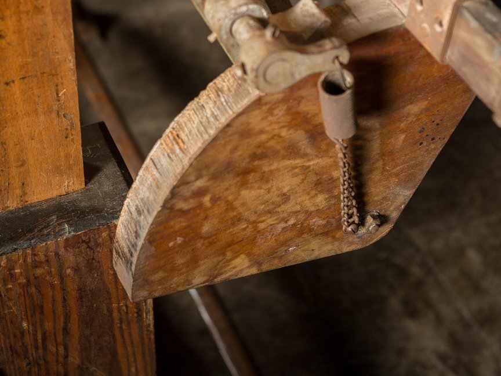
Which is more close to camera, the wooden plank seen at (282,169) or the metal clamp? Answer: The metal clamp
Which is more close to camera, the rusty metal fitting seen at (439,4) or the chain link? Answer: The rusty metal fitting
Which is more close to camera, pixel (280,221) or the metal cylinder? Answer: The metal cylinder
